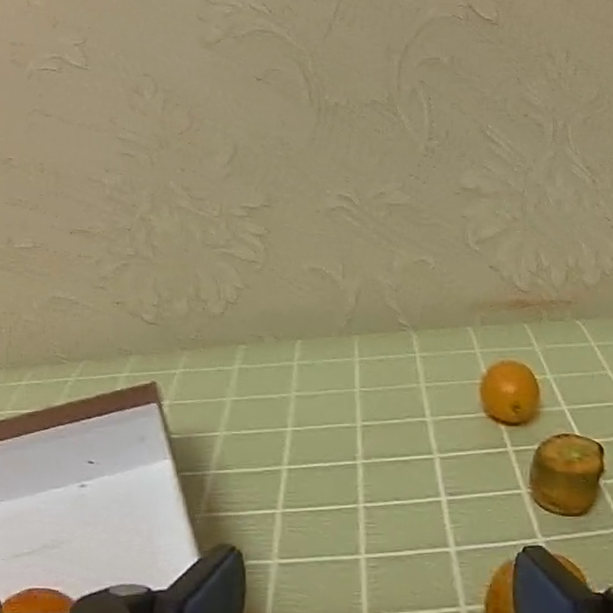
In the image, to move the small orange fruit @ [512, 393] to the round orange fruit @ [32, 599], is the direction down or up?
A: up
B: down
B: down

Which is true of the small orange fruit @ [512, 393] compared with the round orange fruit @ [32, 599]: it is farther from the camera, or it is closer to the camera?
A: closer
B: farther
B: farther

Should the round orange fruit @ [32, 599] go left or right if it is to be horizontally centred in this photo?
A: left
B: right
B: right

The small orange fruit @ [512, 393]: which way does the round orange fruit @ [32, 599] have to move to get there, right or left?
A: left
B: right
B: right

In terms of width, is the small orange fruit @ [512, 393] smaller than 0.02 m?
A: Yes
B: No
B: No

